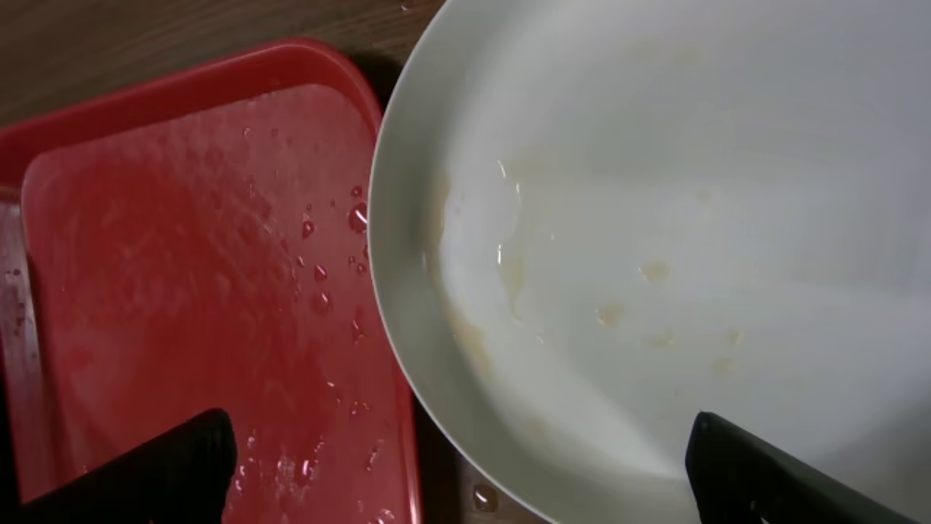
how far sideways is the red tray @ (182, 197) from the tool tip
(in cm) 14.1 centimeters to the left
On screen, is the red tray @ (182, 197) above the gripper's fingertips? Yes
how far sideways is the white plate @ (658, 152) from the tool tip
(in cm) 6.2 centimeters to the right
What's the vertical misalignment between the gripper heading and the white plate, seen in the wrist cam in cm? 4.0 centimeters up
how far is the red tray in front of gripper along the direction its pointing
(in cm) Around 15.5 centimeters
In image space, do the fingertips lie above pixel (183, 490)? Yes
